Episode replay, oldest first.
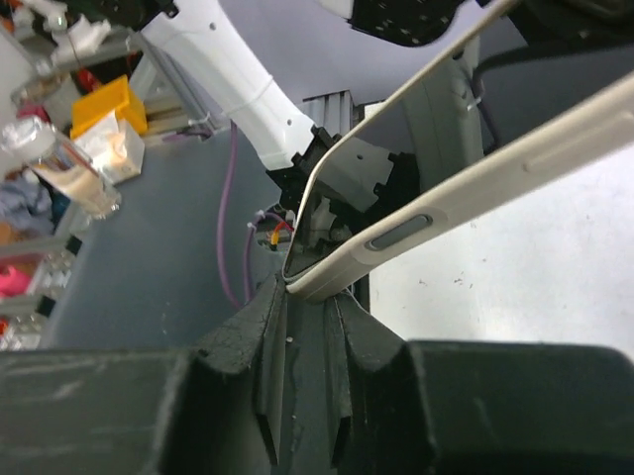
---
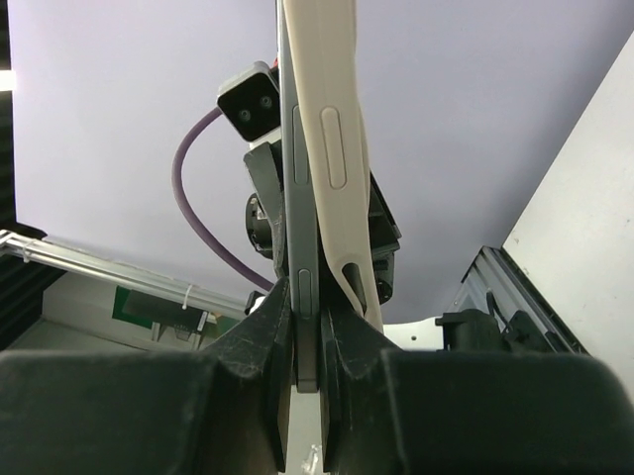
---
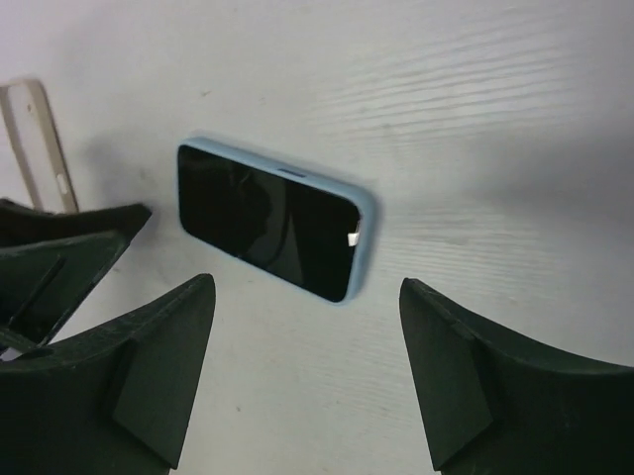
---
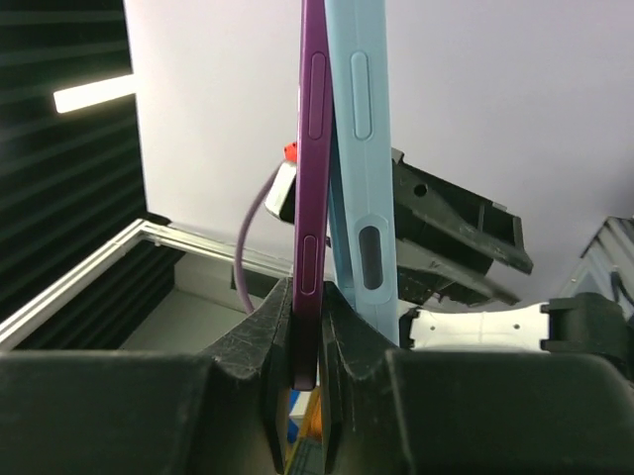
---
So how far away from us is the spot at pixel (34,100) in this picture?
92.6 inches
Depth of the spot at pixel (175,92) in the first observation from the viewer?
28.2 inches
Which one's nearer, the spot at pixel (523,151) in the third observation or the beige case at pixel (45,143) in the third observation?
the spot at pixel (523,151) in the third observation
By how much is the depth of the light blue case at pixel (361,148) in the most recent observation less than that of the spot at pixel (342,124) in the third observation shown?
4.5 inches
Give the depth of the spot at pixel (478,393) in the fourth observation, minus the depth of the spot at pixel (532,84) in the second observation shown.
-23.5 inches
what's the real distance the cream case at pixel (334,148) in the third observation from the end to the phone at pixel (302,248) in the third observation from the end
1.1 inches
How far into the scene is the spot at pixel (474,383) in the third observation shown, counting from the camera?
3.2 inches
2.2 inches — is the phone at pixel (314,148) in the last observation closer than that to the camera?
nope
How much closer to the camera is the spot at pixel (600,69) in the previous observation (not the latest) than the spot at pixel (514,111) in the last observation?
18.6 inches
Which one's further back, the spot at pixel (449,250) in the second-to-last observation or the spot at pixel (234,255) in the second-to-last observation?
the spot at pixel (234,255) in the second-to-last observation
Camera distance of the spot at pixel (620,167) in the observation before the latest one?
6.0 inches
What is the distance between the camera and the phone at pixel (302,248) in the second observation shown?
4.1 inches
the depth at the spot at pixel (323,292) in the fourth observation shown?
4.8 inches
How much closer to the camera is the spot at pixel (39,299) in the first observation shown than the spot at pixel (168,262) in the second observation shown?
6.5 inches
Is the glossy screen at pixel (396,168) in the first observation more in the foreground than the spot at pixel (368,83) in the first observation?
yep
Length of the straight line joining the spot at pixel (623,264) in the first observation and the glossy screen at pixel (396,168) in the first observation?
17.0 inches
